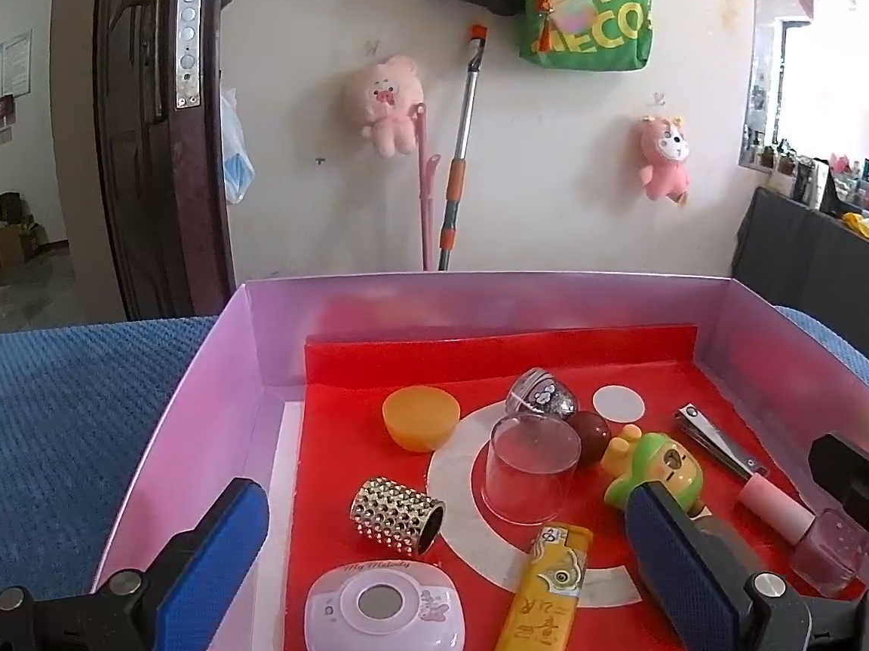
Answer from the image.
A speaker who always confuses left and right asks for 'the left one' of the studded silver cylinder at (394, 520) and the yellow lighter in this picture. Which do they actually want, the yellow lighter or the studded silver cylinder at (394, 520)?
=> The yellow lighter
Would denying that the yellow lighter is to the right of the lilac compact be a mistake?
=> Yes
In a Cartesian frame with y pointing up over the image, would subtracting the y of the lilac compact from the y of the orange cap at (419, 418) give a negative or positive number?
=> Positive
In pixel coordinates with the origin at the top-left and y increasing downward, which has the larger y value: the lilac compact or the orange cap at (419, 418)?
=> The lilac compact
